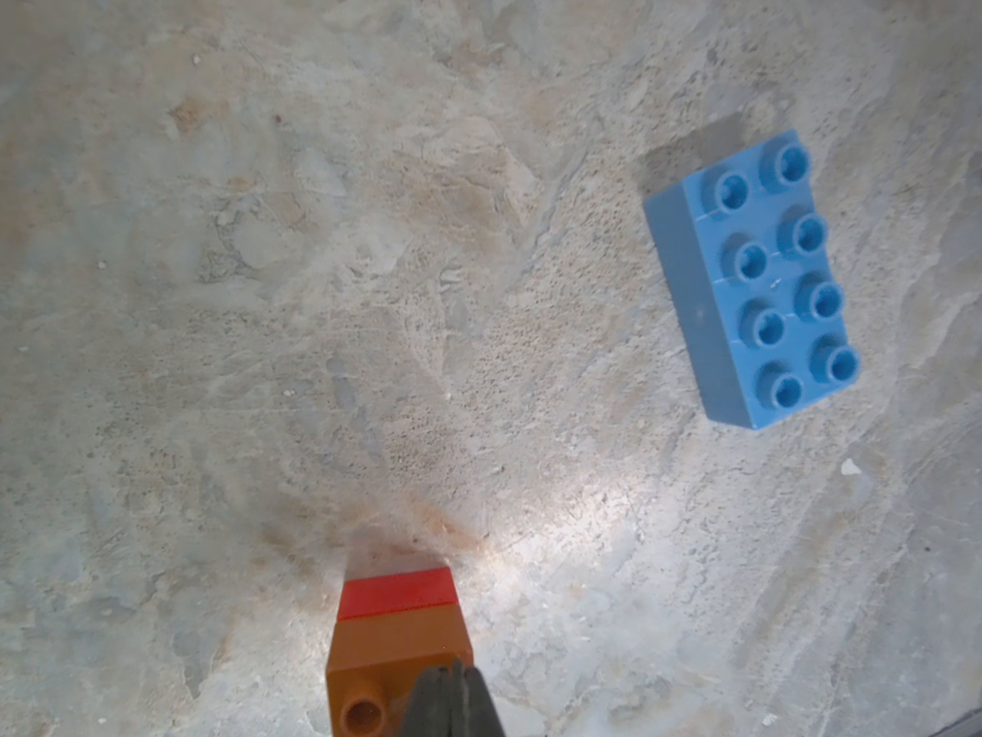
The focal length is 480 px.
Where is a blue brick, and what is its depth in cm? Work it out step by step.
Pixel: (740, 229)
Edge pixels: (720, 162), (796, 411)
Size in pixels = √((796 − 720)² + (411 − 162)²) = 260 px
Physical size ≈ 5.9 cm
Distance from the camera = focal length × physical size ÷ size in pixels = 480 × 5.9 ÷ 260 = 10.9 cm
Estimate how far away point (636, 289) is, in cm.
13.1
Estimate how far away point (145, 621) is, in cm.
12.8
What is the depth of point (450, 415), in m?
0.130
